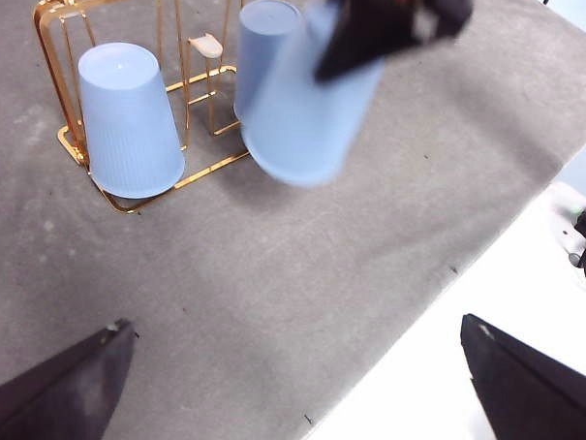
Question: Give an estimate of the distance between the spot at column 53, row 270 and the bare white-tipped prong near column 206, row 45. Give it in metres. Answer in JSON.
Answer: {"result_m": 0.235}

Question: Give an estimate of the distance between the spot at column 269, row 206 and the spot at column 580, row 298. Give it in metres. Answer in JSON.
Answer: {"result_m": 0.356}

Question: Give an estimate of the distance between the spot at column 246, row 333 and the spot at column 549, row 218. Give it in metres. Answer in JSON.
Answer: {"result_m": 0.400}

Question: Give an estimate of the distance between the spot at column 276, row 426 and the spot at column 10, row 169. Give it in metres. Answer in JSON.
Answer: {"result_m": 0.350}

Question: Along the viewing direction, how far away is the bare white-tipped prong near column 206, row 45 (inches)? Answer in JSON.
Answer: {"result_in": 14.4}

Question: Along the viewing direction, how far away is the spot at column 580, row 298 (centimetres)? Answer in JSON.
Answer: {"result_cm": 48.1}

